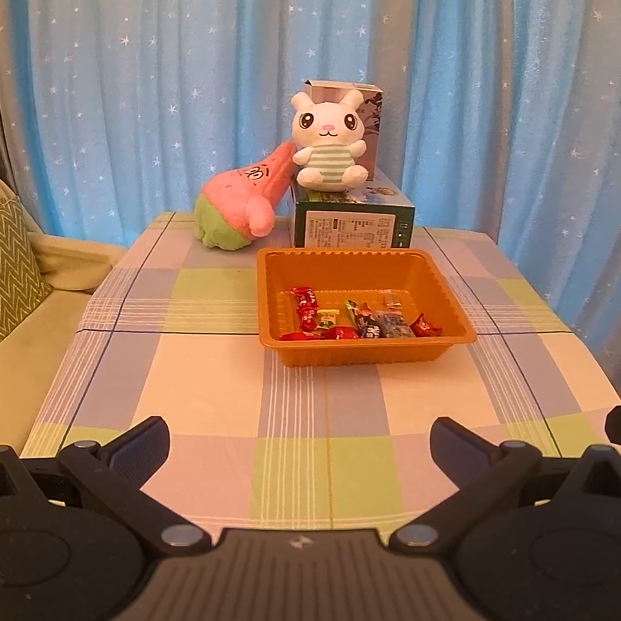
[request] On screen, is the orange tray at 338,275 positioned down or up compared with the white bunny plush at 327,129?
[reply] Down
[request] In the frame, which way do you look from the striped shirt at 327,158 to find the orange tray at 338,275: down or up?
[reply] Down
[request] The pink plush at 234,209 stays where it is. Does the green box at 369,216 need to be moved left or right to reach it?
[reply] Left
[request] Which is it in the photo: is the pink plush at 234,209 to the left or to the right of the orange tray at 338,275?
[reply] Left
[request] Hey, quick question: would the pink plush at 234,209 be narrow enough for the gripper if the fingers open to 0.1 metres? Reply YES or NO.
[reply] NO
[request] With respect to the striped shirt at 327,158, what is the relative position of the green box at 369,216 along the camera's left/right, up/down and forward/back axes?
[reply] Right by 0.070 metres / down by 0.091 metres / forward by 0.027 metres
